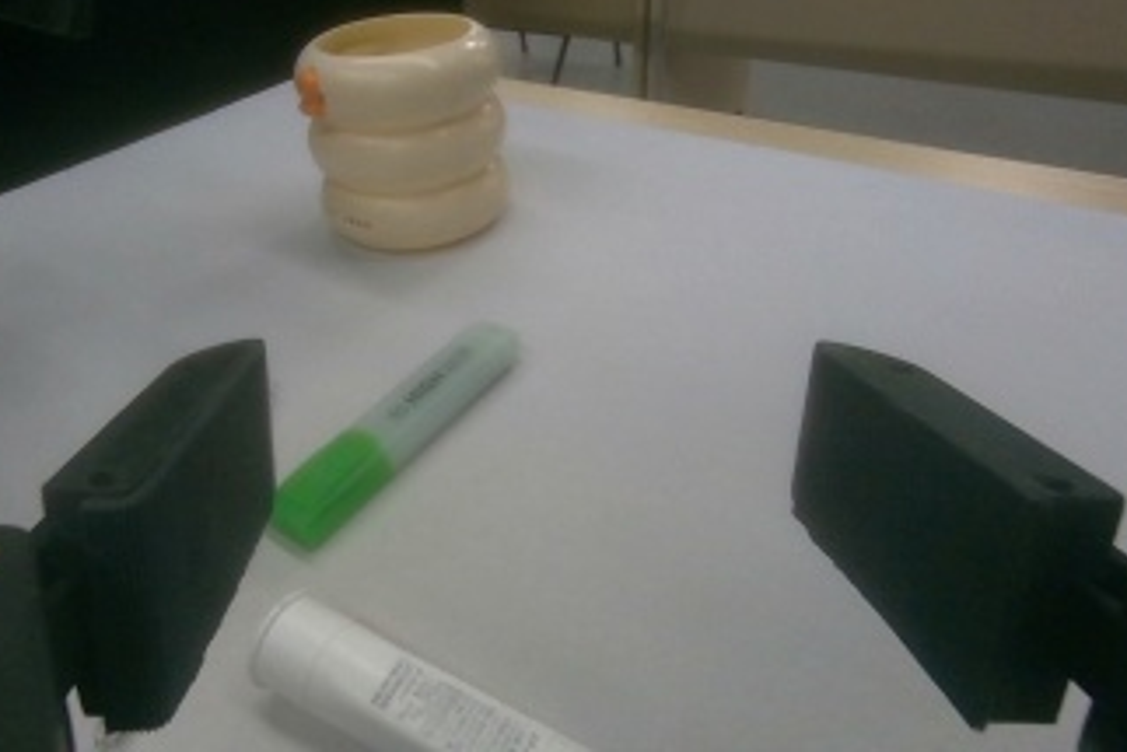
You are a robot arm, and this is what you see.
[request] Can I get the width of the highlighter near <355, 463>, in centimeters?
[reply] 2.3 centimeters
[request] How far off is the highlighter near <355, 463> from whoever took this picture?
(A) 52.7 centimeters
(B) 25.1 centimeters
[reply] B
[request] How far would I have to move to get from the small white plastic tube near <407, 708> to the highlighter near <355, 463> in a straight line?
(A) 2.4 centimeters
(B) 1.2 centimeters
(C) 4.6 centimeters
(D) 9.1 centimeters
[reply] D
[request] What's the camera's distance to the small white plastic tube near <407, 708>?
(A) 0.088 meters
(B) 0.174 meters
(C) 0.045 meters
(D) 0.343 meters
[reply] B
